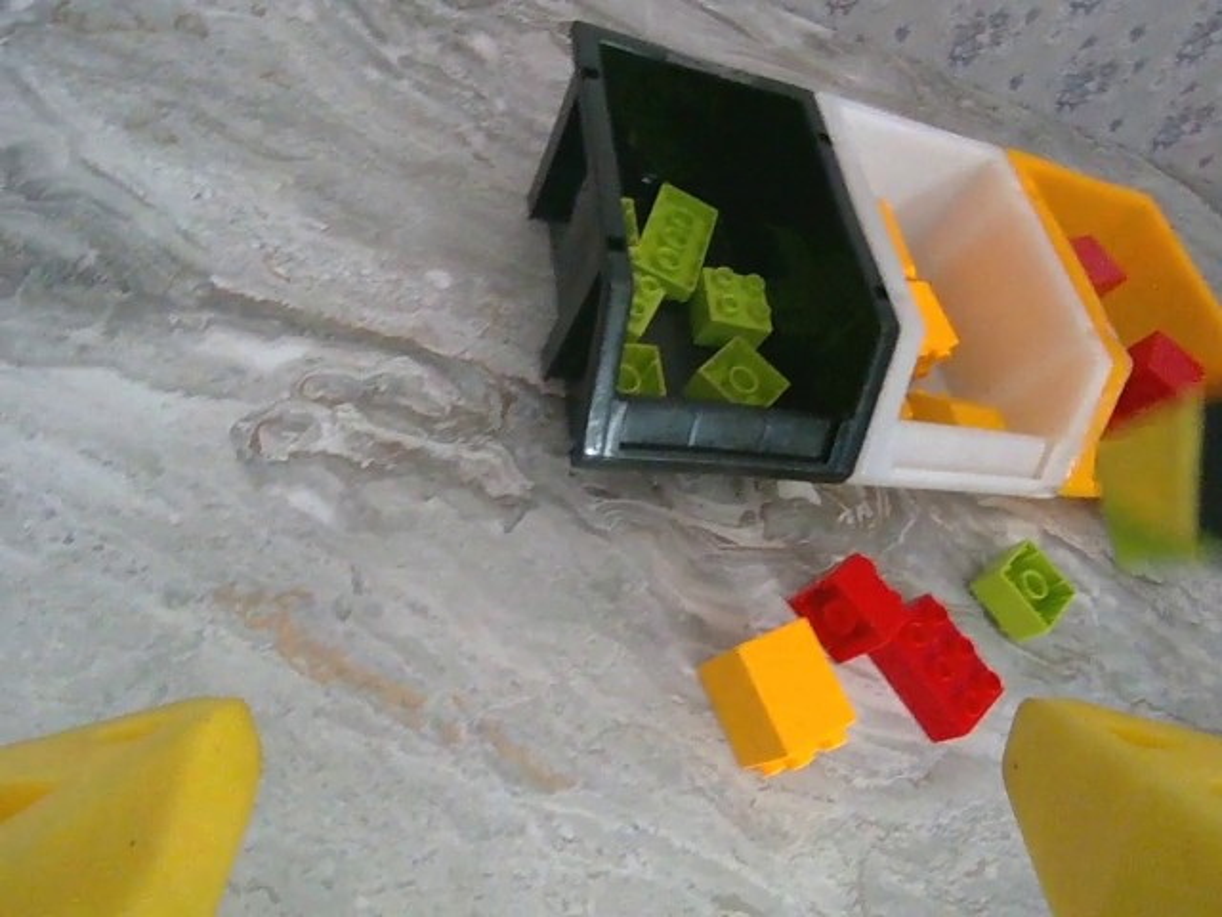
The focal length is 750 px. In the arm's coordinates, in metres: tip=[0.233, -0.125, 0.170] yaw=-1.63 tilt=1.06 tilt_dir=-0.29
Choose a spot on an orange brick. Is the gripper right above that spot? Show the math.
Orange brick: at (778, 696)
Going straight down, the gripper lands at: (426, 847)
Error right in the image ≈ 0.103 m
Error up in the image ≈ 0.046 m
Image right, in the arm's axes = (cos(yaw), sin(yaw)) = (cos(-1.63), sin(-1.63)) = (-0.059, -0.998)
Image up, in the arm's axes = (-sin(yaw), cos(yaw)) = (0.998, -0.059)
Move = error right × image right + error up × image up = 0.103 × (-0.059, -0.998) + 0.046 × (0.998, -0.059) = (0.040, -0.106) m
Target = tip + move = (0.233, -0.125) + (0.040, -0.106) = (0.273, -0.231) m
Distance to move = √(0.040² + (-0.106)²) = 0.113 m
Lined up (within 0.02 m)? 0.113 ≥ 0.02, so no
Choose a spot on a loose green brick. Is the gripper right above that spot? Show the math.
Loose green brick: at (1020, 589)
Going straight down, the gripper lands at: (426, 847)
Error right in the image ≈ 0.240 m
Error up in the image ≈ 0.108 m
Image right, in the arm's axes = (cos(yaw), sin(yaw)) = (cos(-1.63), sin(-1.63)) = (-0.059, -0.998)
Image up, in the arm's axes = (-sin(yaw), cos(yaw)) = (0.998, -0.059)
Move = error right × image right + error up × image up = 0.240 × (-0.059, -0.998) + 0.108 × (0.998, -0.059) = (0.094, -0.246) m
Target = tip + move = (0.233, -0.125) + (0.094, -0.246) = (0.327, -0.371) m
Distance to move = √(0.094² + (-0.246)²) = 0.263 m
Lined up (within 0.02 m)? 0.263 ≥ 0.02, so no
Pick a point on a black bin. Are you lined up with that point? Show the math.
Black bin: at (716, 434)
Going straight down, the gripper lands at: (426, 847)
Error right in the image ≈ 0.081 m
Error up in the image ≈ 0.138 m
Image right, in the arm's axes = (cos(yaw), sin(yaw)) = (cos(-1.63), sin(-1.63)) = (-0.059, -0.998)
Image up, in the arm's axes = (-sin(yaw), cos(yaw)) = (0.998, -0.059)
Move = error right × image right + error up × image up = 0.081 × (-0.059, -0.998) + 0.138 × (0.998, -0.059) = (0.133, -0.089) m
Target = tip + move = (0.233, -0.125) + (0.133, -0.089) = (0.366, -0.214) m
Distance to move = √(0.133² + (-0.089)²) = 0.160 m
Lined up (within 0.02 m)? 0.160 ≥ 0.02, so no
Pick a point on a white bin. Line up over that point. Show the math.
White bin: at (967, 455)
Going straight down, the gripper lands at: (426, 847)
Error right in the image ≈ 0.204 m
Error up in the image ≈ 0.156 m
Image right, in the arm's axes = (cos(yaw), sin(yaw)) = (cos(-1.63), sin(-1.63)) = (-0.059, -0.998)
Image up, in the arm's axes = (-sin(yaw), cos(yaw)) = (0.998, -0.059)
Move = error right × image right + error up × image up = 0.204 × (-0.059, -0.998) + 0.156 × (0.998, -0.059) = (0.144, -0.213) m
Target = tip + move = (0.233, -0.125) + (0.144, -0.213) = (0.377, -0.338) m
Distance to move = √(0.144² + (-0.213)²) = 0.257 m
Already lined up (within 0.02 m)? 0.257 ≥ 0.02, so no
